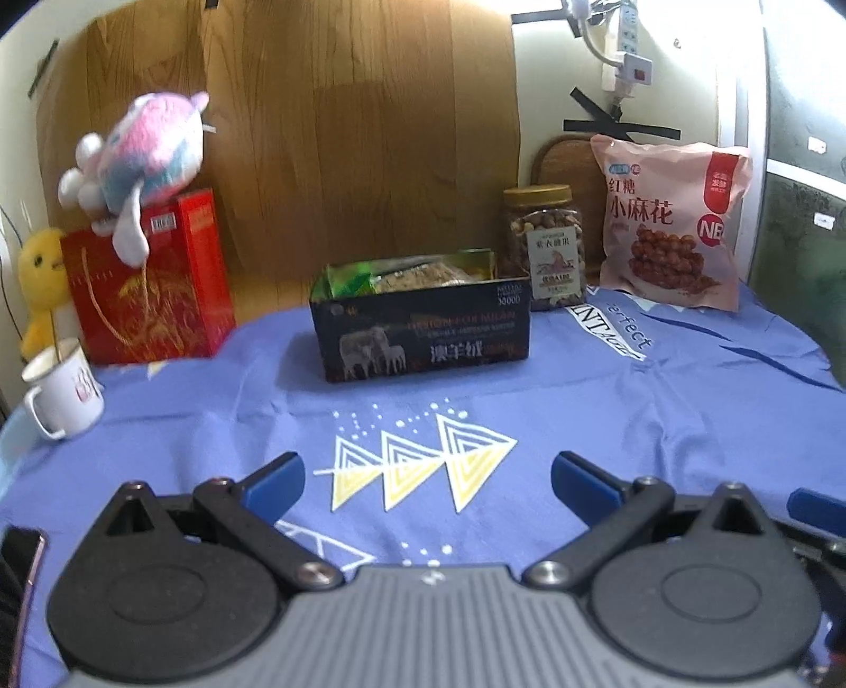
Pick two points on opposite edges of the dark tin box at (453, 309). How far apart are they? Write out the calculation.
Actual size ≈ 19.9 cm
Edge pixels: (314, 326), (530, 300)
Size in the image = √((530 - 314)² + (326 - 300)²) = 218 px
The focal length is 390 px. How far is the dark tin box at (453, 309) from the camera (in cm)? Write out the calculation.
Distance from the camera = focal length · actual size / size in the image = 390 · 19.9 / 218 = 35.6 cm
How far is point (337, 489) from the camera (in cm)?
25.6
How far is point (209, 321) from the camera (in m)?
0.418
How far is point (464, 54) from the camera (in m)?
0.387
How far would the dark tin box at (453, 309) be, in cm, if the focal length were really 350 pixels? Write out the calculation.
Distance from the camera = focal length · actual size / size in the image = 350 · 19.9 / 218 = 31.9 cm
